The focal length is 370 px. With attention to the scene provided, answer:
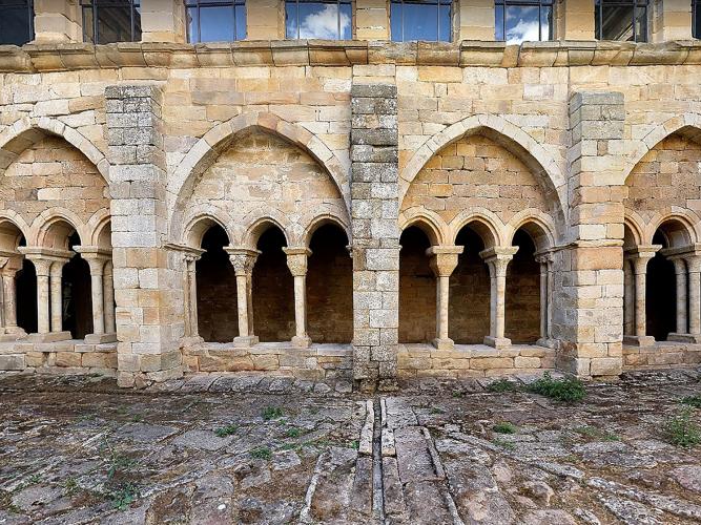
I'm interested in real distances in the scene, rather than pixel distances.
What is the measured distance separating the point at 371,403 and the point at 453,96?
14.6 ft

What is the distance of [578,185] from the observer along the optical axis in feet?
16.7

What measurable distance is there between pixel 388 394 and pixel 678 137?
603 cm

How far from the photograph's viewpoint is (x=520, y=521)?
238 centimetres

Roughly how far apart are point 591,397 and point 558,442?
1.57 metres

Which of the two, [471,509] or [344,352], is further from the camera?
[344,352]

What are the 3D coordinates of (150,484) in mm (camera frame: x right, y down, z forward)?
(-1546, 1734, 2978)

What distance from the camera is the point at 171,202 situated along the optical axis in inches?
220

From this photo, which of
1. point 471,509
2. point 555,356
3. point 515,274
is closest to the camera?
point 471,509

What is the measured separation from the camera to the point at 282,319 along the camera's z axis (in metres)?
8.69

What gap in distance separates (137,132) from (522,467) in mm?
5951

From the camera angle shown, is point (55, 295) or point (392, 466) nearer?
point (392, 466)

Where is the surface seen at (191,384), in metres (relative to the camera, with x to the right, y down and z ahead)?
(-2.23, 1.73, 5.37)

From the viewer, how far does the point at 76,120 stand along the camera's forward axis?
5700mm

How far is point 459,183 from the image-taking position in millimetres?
5730

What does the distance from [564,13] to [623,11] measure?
2298 millimetres

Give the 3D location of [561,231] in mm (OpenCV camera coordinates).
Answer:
(3263, -477, 5543)

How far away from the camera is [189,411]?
14.7 ft

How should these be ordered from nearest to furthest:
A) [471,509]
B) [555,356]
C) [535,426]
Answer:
[471,509] → [535,426] → [555,356]

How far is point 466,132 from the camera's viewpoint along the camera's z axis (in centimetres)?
542

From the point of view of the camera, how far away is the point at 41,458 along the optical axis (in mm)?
3459

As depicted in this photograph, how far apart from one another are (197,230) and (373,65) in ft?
12.1

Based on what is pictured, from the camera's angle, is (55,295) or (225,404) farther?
(55,295)
